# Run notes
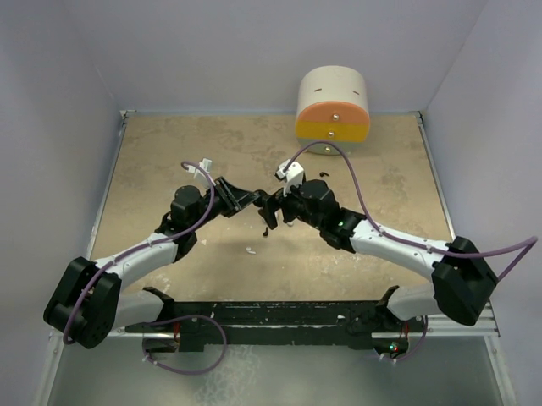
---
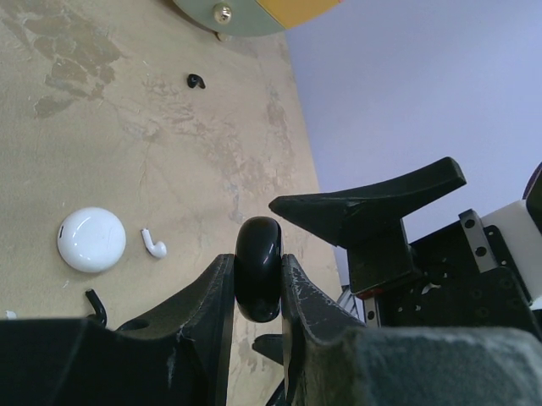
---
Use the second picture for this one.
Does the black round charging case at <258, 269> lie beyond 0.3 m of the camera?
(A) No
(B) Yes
A

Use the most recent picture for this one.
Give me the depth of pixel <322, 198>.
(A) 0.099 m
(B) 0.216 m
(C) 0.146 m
B

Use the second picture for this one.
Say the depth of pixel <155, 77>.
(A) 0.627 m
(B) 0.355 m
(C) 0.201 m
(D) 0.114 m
B

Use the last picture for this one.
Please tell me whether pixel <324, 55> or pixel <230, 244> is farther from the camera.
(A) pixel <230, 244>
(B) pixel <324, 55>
B

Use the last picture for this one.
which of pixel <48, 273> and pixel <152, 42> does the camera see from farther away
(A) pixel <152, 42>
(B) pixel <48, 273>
A

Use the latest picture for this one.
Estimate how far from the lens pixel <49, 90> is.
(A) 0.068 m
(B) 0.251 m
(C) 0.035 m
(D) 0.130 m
B

